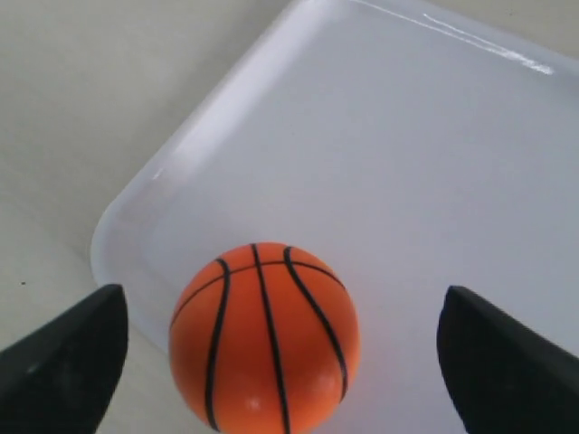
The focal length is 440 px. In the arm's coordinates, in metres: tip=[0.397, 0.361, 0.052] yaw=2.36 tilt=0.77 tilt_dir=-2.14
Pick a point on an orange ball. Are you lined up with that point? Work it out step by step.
Orange ball: at (264, 337)
Spot straight below the gripper: (286, 317)
Gap right in the picture ~ -0.004 m
Gap up in the picture ~ -0.006 m
Picture right, in the arm's axes = (cos(yaw), sin(yaw)) = (cos(2.36), sin(2.36)) = (-0.710, 0.704)
Picture up, in the arm's axes = (-sin(yaw), cos(yaw)) = (-0.704, -0.710)
Move = gap right * picture right + gap up * picture up = -0.004 * (-0.710, 0.704) + (-0.006) * (-0.704, -0.710) = (0.007, 0.001) m
New position = tip + move = (0.397, 0.361) + (0.007, 0.001) = (0.404, 0.362) m
Distance to move = sqrt(0.007**2 + 0.001**2) = 0.007 m
Lined up (within 0.02 m)? 0.007 < 0.02, so yes
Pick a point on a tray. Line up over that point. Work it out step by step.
Tray: at (434, 146)
Spot straight below the gripper: (286, 317)
Gap right in the picture ~ 0.053 m
Gap up in the picture ~ 0.077 m
Picture right, in the arm's axes = (cos(yaw), sin(yaw)) = (cos(2.36), sin(2.36)) = (-0.710, 0.704)
Picture up, in the arm's axes = (-sin(yaw), cos(yaw)) = (-0.704, -0.710)
Move = gap right * picture right + gap up * picture up = 0.053 * (-0.710, 0.704) + 0.077 * (-0.704, -0.710) = (-0.092, -0.017) m
New position = tip + move = (0.397, 0.361) + (-0.092, -0.017) = (0.305, 0.344) m
Distance to move = sqrt((-0.092)**2 + (-0.017)**2) = 0.094 m
Lined up already (within 0.02 m)? 0.094 >= 0.02, so no
